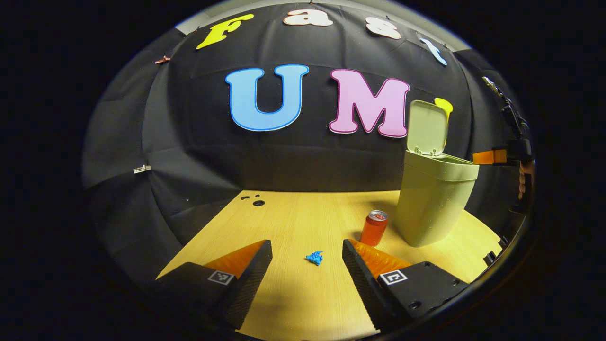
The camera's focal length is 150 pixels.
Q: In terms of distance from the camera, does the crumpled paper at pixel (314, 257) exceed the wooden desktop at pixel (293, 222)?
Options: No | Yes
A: No
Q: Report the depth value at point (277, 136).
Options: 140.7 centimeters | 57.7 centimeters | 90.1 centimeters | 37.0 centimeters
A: 57.7 centimeters
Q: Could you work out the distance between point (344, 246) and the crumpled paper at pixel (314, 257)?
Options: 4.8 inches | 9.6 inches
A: 9.6 inches
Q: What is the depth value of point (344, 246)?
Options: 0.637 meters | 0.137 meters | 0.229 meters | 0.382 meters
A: 0.137 meters
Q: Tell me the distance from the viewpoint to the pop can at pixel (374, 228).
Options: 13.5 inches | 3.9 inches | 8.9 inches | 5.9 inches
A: 13.5 inches
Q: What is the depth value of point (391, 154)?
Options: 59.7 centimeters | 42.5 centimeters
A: 59.7 centimeters
